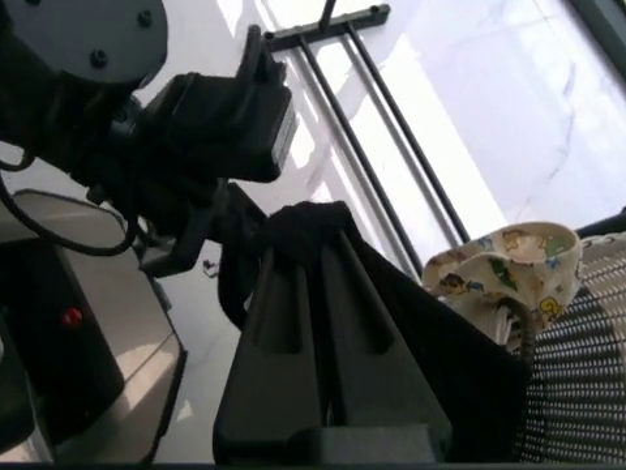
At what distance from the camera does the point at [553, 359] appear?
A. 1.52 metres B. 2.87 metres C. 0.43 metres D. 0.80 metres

D

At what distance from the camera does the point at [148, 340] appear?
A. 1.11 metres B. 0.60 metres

B

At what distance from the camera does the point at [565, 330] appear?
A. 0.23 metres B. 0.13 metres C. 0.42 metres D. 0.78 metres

D

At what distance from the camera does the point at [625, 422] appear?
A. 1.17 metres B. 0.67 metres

B

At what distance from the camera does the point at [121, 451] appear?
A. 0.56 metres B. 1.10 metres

A

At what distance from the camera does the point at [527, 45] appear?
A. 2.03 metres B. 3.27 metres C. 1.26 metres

C

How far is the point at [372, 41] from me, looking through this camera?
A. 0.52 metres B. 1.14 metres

B

